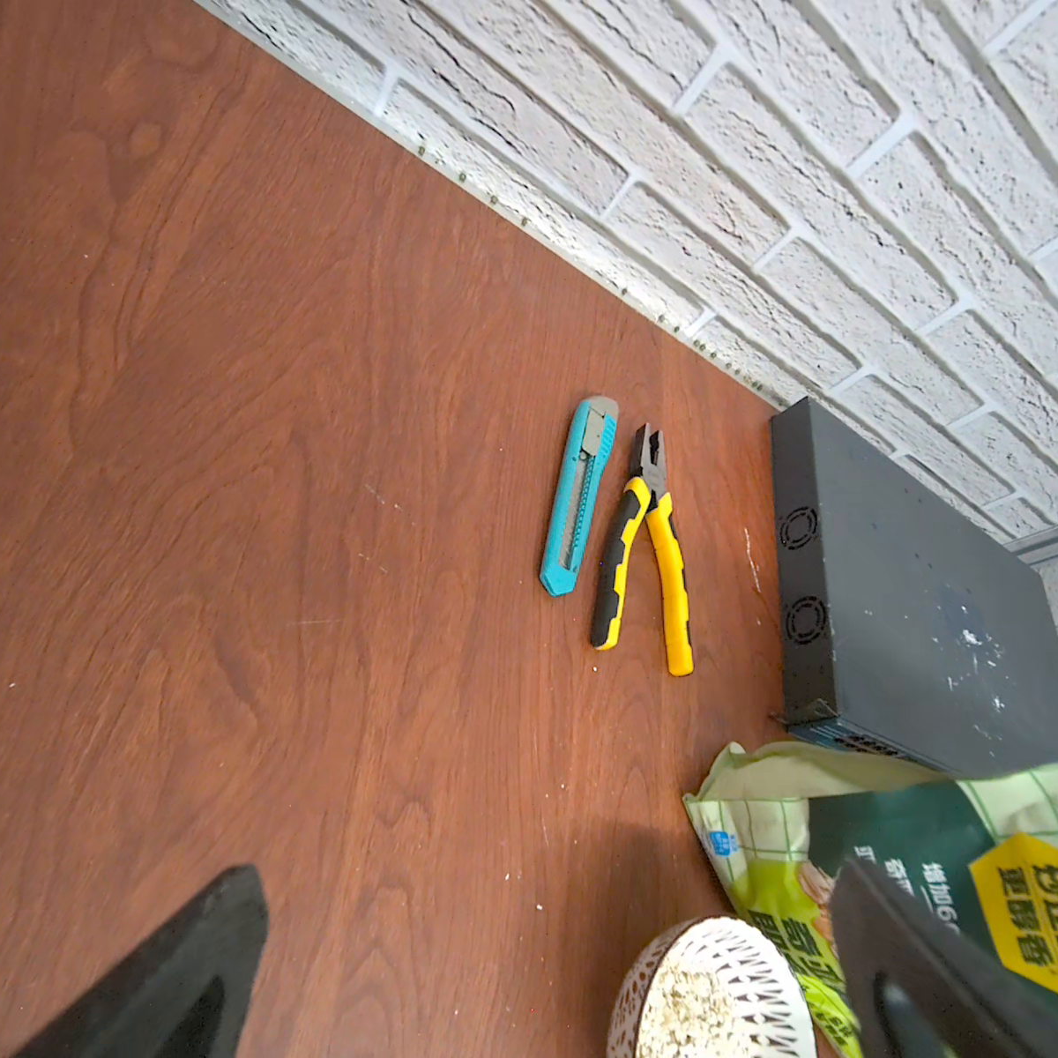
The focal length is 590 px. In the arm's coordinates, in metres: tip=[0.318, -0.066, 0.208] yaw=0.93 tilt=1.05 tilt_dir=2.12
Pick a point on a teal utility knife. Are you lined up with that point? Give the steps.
Teal utility knife: pixel (592, 435)
Where the gripper would land if lowered vertically: (291, 873)
Offset right in the picture ≈ 0.147 m
Offset up in the picture ≈ 0.252 m
Picture right, in the arm's axes = (cos(yaw), sin(yaw)) = (cos(0.93), sin(0.93)) = (0.598, 0.802)
Picture up, in the arm's axes = (-sin(yaw), cos(yaw)) = (-0.802, 0.598)
Move = offset right × picture right + offset up × picture up = 0.147 × (0.598, 0.802) + 0.252 × (-0.802, 0.598) = (-0.114, 0.269) m
New position = tip + move = (0.318, -0.066) + (-0.114, 0.269) = (0.204, 0.203) m
Distance to move = √((-0.114)² + 0.269²) = 0.292 m
Lined up (within 0.02 m)? 0.292 ≥ 0.02, so no
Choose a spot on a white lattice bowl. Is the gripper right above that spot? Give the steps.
White lattice bowl: pixel (721, 945)
Where the gripper would land if lowered vertically: (291, 873)
Offset right in the picture ≈ 0.203 m
Offset up in the picture ≈ -0.032 m
Picture right, in the arm's axes = (cos(yaw), sin(yaw)) = (cos(0.93), sin(0.93)) = (0.598, 0.802)
Picture up, in the arm's axes = (-sin(yaw), cos(yaw)) = (-0.802, 0.598)
Move = offset right × picture right + offset up × picture up = 0.203 × (0.598, 0.802) + (-0.032) × (-0.802, 0.598) = (0.147, 0.144) m
New position = tip + move = (0.318, -0.066) + (0.147, 0.144) = (0.465, 0.078) m
Distance to move = √(0.147² + 0.144²) = 0.206 m
Lined up (within 0.02 m)? 0.206 ≥ 0.02, so no
